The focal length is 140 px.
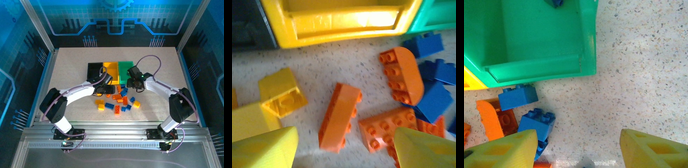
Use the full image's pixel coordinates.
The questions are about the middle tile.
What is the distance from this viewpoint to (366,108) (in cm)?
16.4

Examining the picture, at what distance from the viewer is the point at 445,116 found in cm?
19.1

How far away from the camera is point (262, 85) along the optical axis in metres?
0.122

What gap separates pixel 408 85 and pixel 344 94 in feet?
0.219

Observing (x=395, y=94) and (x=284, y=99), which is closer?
(x=284, y=99)

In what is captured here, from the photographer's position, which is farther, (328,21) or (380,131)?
(380,131)

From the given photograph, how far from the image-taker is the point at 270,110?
0.120 metres

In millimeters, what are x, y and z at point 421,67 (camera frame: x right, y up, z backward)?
(95, 19, -166)

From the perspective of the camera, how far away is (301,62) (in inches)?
5.73

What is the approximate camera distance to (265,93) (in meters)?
0.116

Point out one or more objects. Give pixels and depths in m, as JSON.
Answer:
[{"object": "rounded orange brick", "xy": [403, 75], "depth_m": 0.137}, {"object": "orange plate", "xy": [386, 131], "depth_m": 0.149}, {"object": "yellow brick", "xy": [281, 92], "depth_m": 0.115}, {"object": "long orange brick", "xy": [338, 117], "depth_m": 0.125}]

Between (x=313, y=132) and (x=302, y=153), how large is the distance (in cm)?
2.7

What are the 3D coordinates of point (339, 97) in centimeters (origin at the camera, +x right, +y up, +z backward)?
(-0.4, -1.3, -12.4)

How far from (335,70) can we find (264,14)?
84mm

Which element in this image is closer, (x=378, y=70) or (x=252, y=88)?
(x=252, y=88)

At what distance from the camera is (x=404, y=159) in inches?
3.14

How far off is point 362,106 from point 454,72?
0.109 meters

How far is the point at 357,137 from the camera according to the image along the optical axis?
6.43 inches
